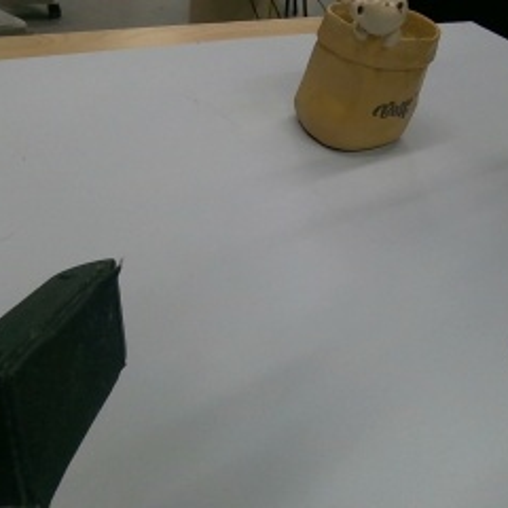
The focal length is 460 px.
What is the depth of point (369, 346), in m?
0.203
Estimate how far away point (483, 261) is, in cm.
25.7
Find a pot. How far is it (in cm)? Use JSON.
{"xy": [365, 79], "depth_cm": 28.1}
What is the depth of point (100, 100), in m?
0.317
